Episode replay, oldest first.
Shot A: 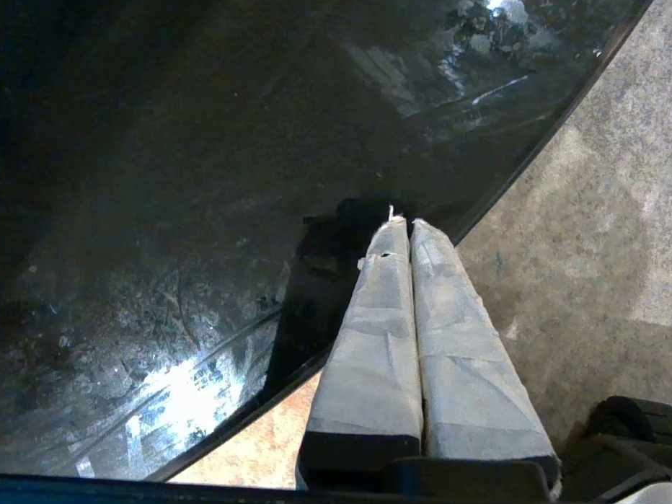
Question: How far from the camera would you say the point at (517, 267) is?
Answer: ~567 millimeters.

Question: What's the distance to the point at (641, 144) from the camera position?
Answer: ~552 millimeters.

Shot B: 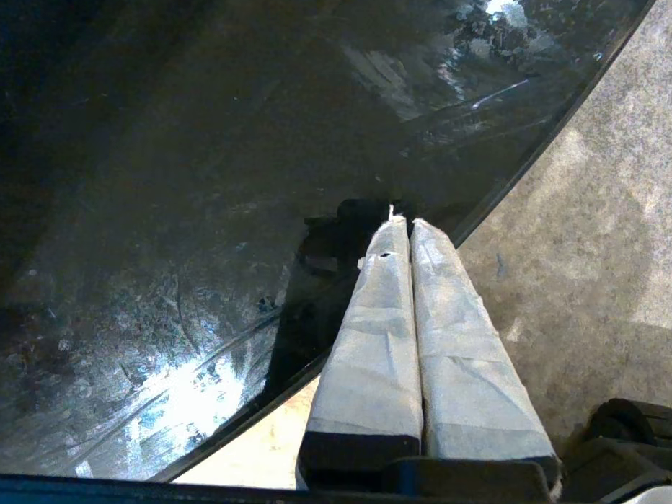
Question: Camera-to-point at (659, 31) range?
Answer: ~544 millimeters.

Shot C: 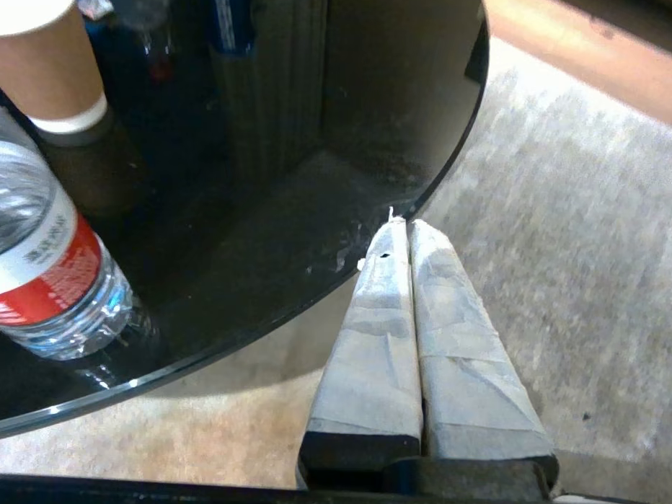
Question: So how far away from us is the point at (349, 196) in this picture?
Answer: ~368 millimeters.

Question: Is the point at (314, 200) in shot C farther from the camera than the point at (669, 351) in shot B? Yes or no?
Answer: No.

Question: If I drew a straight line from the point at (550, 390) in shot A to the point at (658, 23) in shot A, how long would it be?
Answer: ~472 millimeters.

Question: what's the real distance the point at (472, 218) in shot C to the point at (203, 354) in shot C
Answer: ~728 millimeters.

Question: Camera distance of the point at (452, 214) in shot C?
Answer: ~917 millimeters.

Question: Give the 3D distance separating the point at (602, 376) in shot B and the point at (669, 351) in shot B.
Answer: ~92 millimeters.

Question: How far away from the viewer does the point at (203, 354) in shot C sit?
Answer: ~296 millimeters.

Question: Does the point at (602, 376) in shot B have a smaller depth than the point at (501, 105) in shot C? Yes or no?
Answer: Yes.

